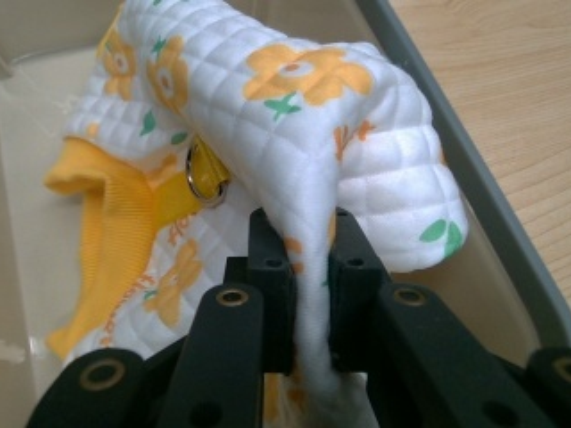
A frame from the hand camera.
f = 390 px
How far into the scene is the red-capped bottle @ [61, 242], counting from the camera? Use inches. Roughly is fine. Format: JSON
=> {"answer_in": null}
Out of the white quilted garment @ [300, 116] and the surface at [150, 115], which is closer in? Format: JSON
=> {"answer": "white quilted garment @ [300, 116]"}
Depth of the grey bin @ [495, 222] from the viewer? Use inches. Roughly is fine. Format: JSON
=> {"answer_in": 5}
